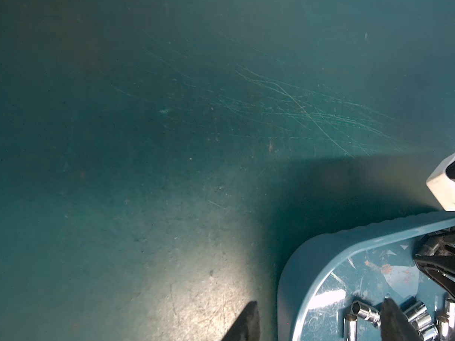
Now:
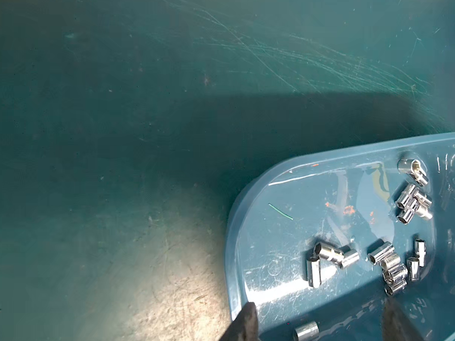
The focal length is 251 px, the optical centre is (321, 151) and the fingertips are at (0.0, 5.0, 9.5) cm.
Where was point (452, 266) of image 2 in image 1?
out of view
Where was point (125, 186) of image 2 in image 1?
[194, 245]
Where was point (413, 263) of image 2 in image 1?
[443, 324]
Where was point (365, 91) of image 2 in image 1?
[409, 152]
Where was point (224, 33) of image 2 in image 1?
[290, 103]
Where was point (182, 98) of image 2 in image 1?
[249, 164]
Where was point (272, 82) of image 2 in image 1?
[327, 146]
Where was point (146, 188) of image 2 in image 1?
[211, 247]
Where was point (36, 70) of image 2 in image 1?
[134, 142]
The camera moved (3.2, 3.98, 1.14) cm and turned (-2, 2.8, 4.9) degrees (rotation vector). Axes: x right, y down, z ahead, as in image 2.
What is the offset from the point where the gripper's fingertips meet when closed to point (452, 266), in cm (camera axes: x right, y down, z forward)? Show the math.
Match in image 1: out of view, so can't triangulate
Estimated depth ≈ 26.4 cm
Right of the camera ≈ 13.7 cm
Down from the camera ≈ 11.3 cm
Offset = (right, down, depth) - fingertips = (13.7, 11.3, 26.4) - (0.0, 5.0, 9.5) = (13.7, 6.3, 16.9) cm
Between the fingers? no
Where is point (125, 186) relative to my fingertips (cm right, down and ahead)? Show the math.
Match in image 1: (194, 245)
Lens distortion: small
Without the rotation = (194, 245) rotated by (2, -2.8, -4.9) degrees = (188, 248)
Shift in x = 188 - 125 = 63 px
Pixels from centre = 188 - 321 = -133 px
Depth = (focal length · move right - pixels from centre · move ahead) / shift = (251 · 3.2 - (-133) · 1.14) / 63 = (803.2 - (-151.62)) / 63 = 954.82 / 63 = 15.2 cm
Right of the camera = (x - centre x) · depth / focal length = (125 - 321) · 15.2 / 251 = -11.9 cm
Down from the camera = (y - centre y) · depth / focal length = (186 - 151) · 15.2 / 251 = 2.1 cm
Offset = (right, down, depth) - fingertips = (-11.9, 2.1, 15.2) - (0.0, 5.0, 9.5) = (-11.9, -2.9, 5.7) cm
Between the fingers? no
